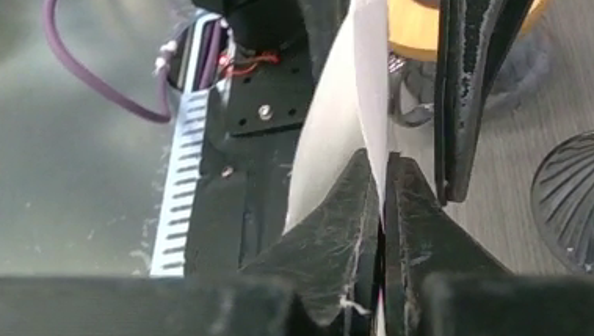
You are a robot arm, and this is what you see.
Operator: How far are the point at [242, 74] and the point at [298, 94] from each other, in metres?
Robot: roughly 0.058 metres
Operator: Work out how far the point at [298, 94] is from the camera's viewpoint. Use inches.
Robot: roughly 20.2 inches
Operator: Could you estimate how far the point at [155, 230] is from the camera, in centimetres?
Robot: roughly 51.4 centimetres
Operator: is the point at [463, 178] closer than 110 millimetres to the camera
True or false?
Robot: false
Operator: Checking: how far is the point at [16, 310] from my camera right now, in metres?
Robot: roughly 0.037 metres
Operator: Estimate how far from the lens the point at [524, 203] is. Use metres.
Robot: roughly 0.414 metres
